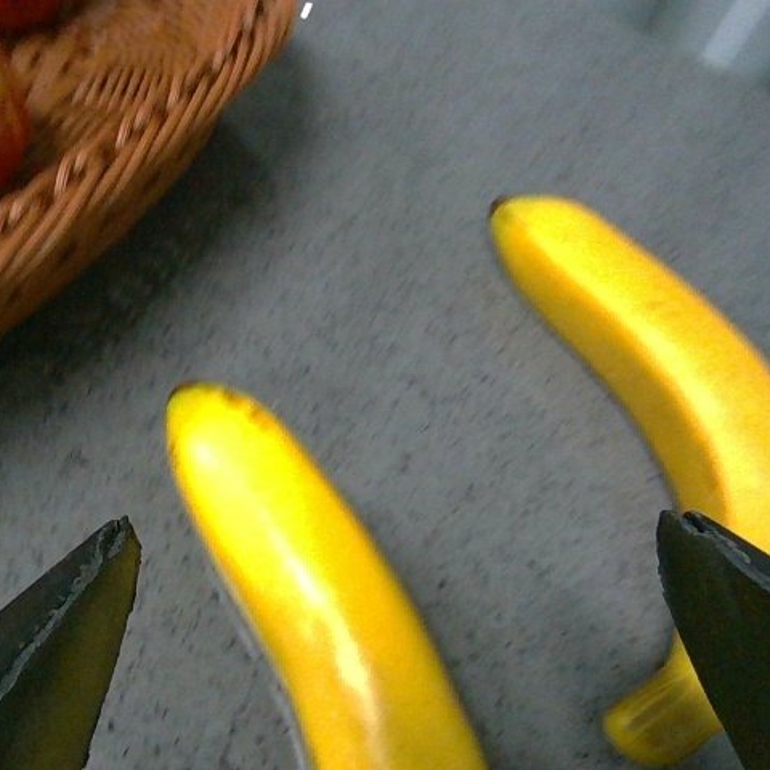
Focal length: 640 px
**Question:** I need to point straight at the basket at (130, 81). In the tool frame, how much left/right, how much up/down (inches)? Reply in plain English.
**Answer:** To center the basket at (130, 81) on the tool axis, the gripper moves 3.7 inches to the left and 1.9 inches up.

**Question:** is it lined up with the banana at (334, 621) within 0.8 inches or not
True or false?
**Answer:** False

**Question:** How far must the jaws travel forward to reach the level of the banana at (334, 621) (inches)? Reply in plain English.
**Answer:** 0.9 inches along the approach axis.

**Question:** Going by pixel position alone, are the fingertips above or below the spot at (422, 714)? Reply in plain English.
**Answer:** The fingertips appear above the spot at (422, 714) in the frame.

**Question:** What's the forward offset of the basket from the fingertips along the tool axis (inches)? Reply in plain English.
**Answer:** About 9.1 inches, forward only.

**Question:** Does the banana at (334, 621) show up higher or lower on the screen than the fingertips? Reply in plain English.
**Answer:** The banana at (334, 621) is lower in the photo.

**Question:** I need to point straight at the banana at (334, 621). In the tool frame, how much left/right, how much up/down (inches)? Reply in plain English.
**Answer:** It's 0.2 inches to the left and 1.8 inches down.

